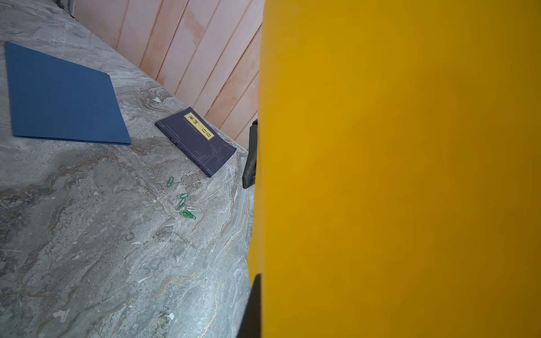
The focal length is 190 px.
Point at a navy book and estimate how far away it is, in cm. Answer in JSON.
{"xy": [196, 140], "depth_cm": 51.1}
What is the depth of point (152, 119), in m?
0.469
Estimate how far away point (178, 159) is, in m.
0.453
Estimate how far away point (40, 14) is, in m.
0.425
